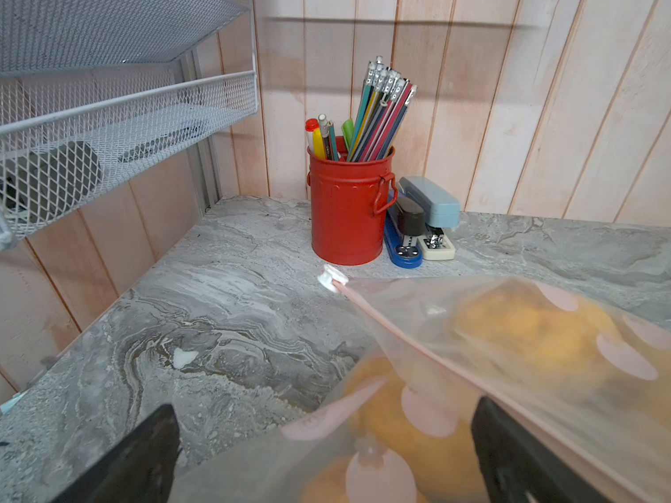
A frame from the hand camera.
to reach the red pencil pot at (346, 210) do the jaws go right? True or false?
true
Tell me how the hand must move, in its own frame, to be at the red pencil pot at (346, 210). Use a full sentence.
In the end effector's own frame, reaching the red pencil pot at (346, 210) takes a move of 2.2 cm to the right, 2.4 cm down and 22.8 cm forward.
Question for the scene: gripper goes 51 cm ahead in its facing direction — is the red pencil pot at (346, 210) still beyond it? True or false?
false
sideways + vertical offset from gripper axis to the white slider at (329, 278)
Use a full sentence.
To center the white slider at (329, 278) on the tool axis, the gripper moves 0.5 cm to the right and 9.0 cm down.
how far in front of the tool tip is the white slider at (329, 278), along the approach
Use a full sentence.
The gripper's remaining advance to be level with the white slider at (329, 278) is 21.1 cm.
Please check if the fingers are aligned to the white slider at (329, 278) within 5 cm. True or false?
false
